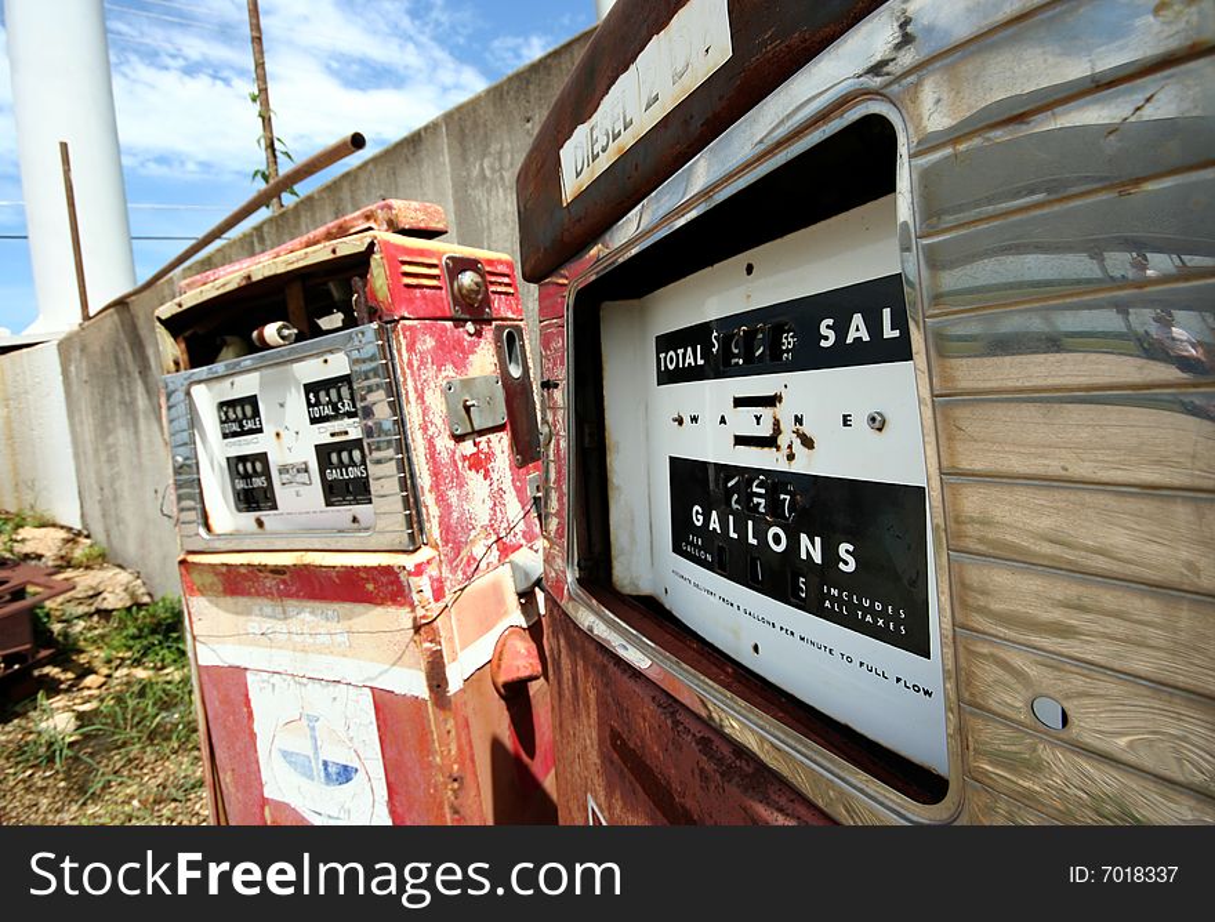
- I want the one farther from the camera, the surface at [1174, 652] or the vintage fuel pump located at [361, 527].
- the vintage fuel pump located at [361, 527]
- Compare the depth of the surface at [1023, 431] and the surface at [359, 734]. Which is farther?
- the surface at [359, 734]
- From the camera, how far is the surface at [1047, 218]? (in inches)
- 19.5 inches
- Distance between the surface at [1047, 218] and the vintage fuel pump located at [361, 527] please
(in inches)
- 41.4 inches
